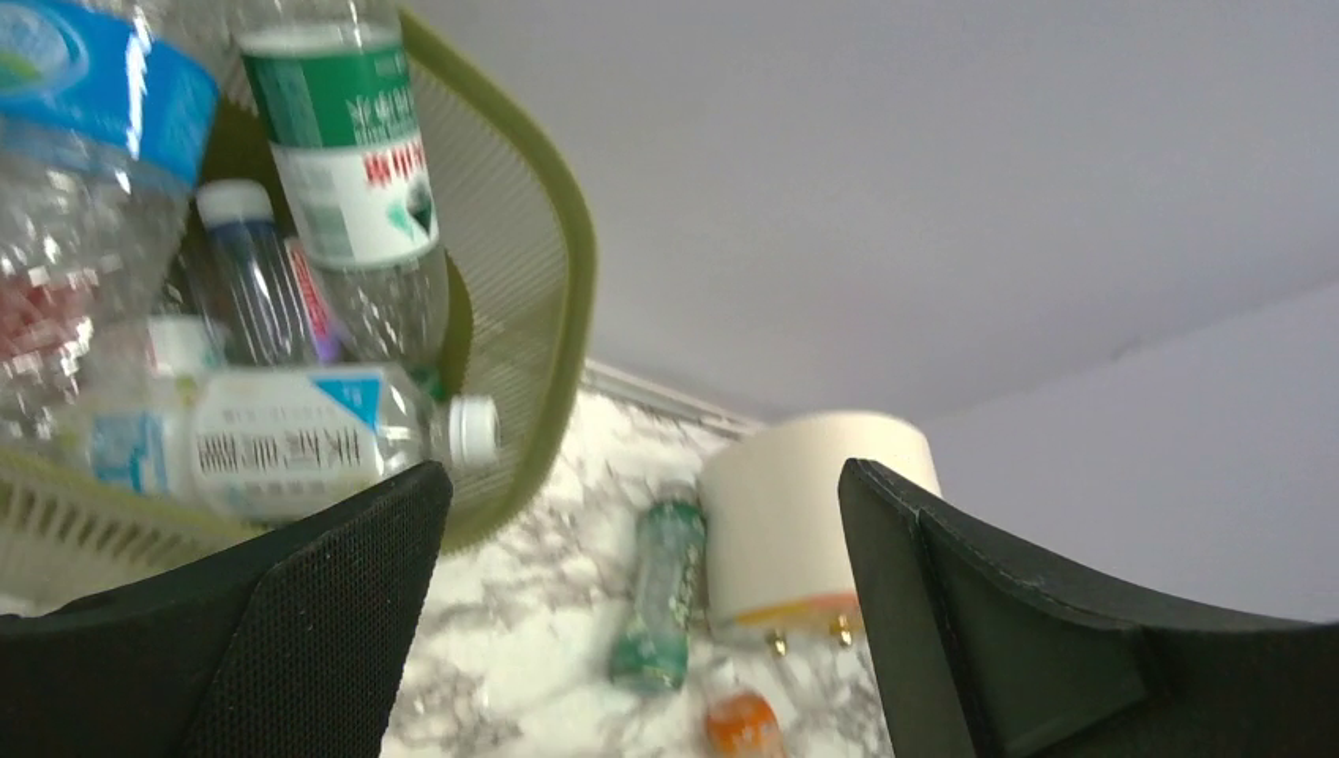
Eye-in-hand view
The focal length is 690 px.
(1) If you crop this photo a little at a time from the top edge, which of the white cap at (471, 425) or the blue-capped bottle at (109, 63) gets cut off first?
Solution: The blue-capped bottle.
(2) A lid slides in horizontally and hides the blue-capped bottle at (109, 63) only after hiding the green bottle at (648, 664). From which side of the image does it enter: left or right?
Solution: Right.
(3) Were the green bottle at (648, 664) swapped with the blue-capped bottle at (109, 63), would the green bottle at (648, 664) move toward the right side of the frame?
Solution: No.
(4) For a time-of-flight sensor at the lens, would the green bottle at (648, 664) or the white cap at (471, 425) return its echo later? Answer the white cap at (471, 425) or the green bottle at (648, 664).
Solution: The green bottle.
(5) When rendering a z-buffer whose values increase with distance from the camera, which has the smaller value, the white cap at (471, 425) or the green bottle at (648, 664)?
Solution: The white cap.
